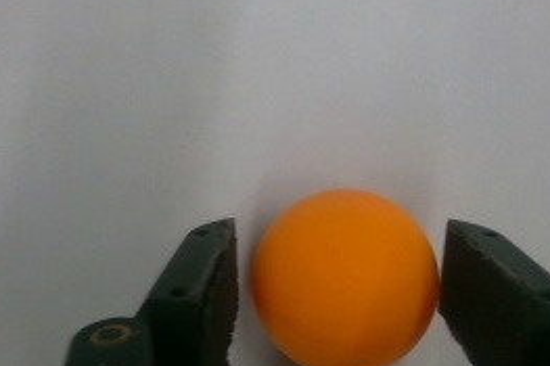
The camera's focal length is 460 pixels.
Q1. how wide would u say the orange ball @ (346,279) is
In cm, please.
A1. 3.4 cm

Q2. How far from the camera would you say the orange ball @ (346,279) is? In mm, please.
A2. 79 mm

